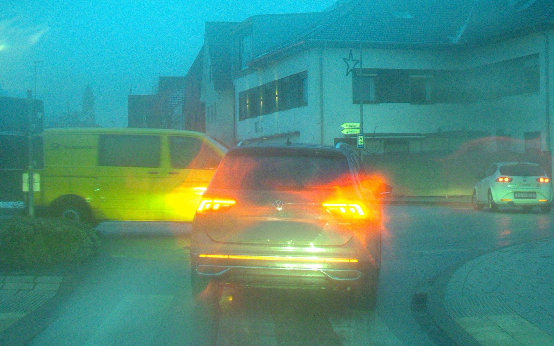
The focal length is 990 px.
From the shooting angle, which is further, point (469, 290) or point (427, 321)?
point (469, 290)

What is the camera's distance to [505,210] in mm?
27358

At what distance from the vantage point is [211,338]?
27.5 ft

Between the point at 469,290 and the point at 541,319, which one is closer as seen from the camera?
the point at 541,319

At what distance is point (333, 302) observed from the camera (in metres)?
8.81

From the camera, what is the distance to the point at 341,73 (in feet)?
157

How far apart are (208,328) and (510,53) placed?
39.7 metres

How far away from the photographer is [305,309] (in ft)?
29.1

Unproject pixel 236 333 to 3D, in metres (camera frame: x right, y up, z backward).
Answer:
(-0.34, -1.43, -8.67)

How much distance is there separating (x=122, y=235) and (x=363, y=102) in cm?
3169

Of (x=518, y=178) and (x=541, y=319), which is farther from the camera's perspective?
(x=518, y=178)

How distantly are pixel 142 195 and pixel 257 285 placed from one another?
9.07 meters

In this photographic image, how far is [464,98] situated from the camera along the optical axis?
49675 millimetres

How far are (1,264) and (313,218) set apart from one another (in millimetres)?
4908

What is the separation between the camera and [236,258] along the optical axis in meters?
8.91

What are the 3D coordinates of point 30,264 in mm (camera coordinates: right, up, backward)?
(-3013, -1159, -12160)

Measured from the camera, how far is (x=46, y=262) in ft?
40.1

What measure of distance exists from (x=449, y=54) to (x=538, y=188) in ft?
77.0

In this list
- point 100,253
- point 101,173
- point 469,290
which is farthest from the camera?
point 101,173

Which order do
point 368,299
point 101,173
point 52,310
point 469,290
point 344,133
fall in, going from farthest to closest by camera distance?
point 344,133 → point 101,173 → point 469,290 → point 52,310 → point 368,299

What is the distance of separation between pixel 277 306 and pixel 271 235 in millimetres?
626

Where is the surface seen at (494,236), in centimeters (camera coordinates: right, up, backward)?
(410, -124, -1854)

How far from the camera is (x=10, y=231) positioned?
12.1 m
